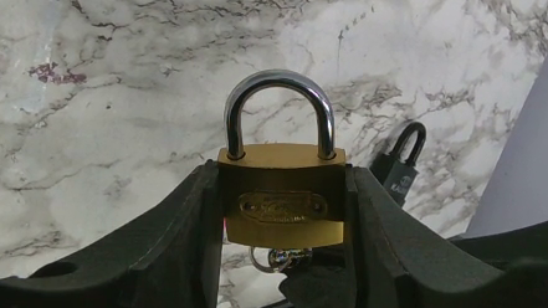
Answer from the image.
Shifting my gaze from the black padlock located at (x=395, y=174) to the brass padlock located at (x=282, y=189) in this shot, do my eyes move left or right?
left
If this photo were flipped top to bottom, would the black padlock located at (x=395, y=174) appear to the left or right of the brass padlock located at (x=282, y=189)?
right
